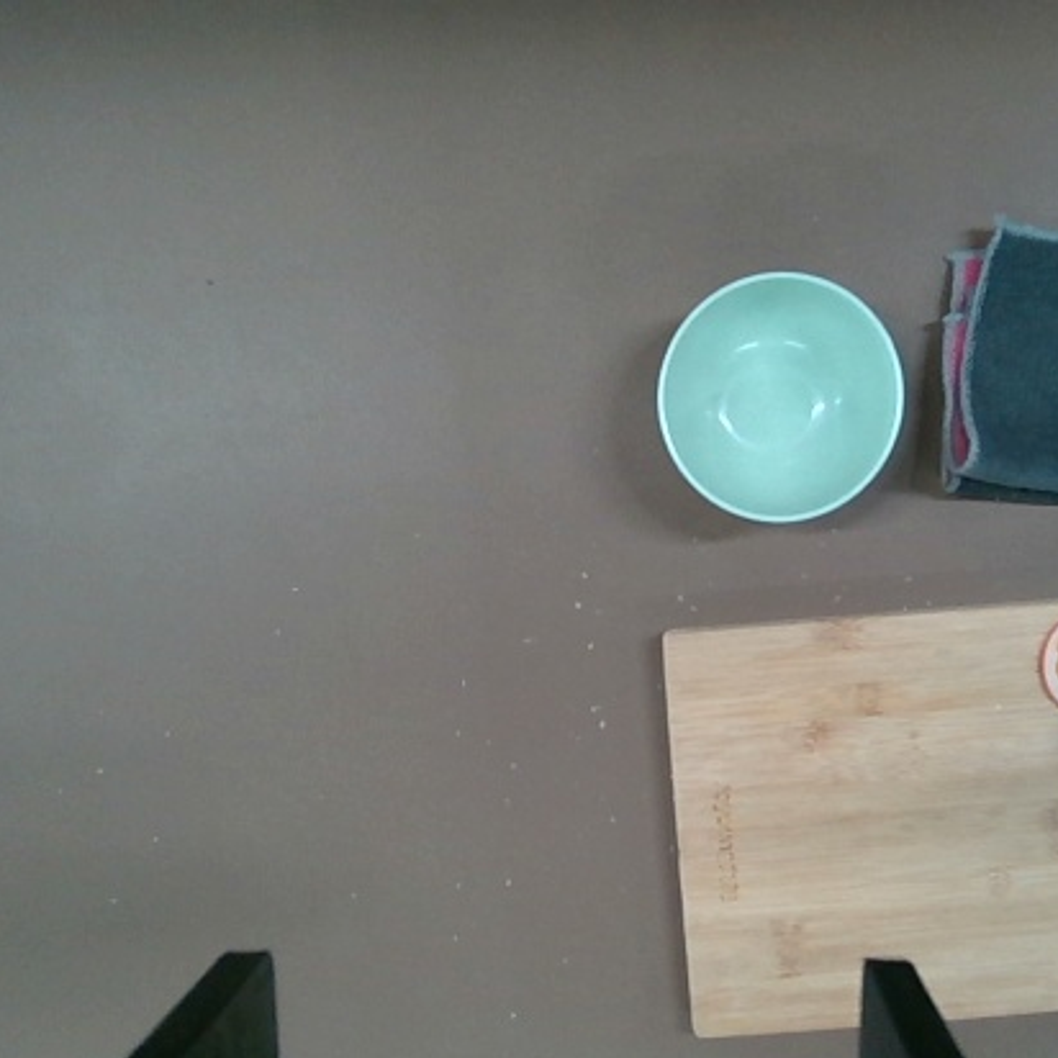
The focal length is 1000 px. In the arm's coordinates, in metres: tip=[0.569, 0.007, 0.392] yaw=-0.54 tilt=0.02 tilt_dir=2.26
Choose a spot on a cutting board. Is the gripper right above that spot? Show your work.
Cutting board: pixel (879, 771)
Where the gripper would land: (628, 651)
Error right in the picture: about 0.138 m
Error up in the picture: about -0.067 m
Picture right, in the arm's axes = (cos(yaw), sin(yaw)) = (cos(-0.54), sin(-0.54)) = (0.858, -0.514)
Picture up, in the arm's axes = (-sin(yaw), cos(yaw)) = (0.514, 0.858)
Move = error right * picture right + error up * picture up = 0.138 * (0.858, -0.514) + (-0.067) * (0.514, 0.858) = (0.084, -0.128) m
New position = tip + move = (0.569, 0.007) + (0.084, -0.128) = (0.653, -0.121) m
Length of the move = sqrt(0.084^2 + (-0.128)^2) = 0.153 m
Lined up (within 0.02 m)? 0.153 >= 0.02, so no
